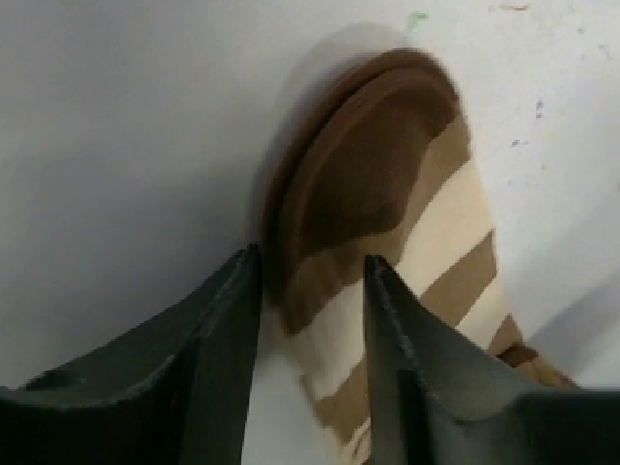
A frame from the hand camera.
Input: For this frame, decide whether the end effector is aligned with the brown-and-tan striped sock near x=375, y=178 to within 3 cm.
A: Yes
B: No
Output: A
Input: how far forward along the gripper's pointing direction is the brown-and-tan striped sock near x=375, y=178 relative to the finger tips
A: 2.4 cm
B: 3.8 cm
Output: A
